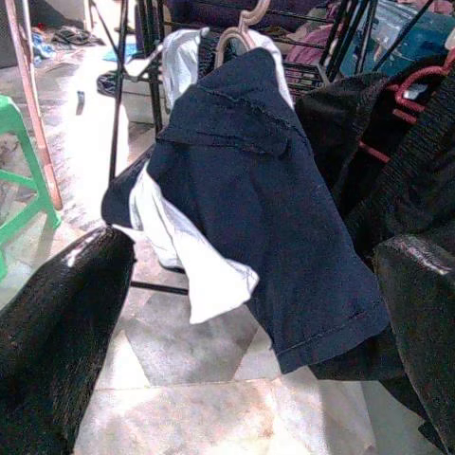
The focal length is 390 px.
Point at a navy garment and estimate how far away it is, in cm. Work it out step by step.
Pixel: (233, 163)
Edge pixels: (196, 84), (325, 359)
Size in the image = sqrt((325 - 196)**2 + (359 - 84)**2) = 304 px
True size ~ 25.1 cm
Depth = focal length * true size / size in the image = 390 * 25.1 / 304 = 32.2 cm
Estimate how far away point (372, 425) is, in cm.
80.2
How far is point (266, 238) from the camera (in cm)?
33.7
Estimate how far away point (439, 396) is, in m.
0.077
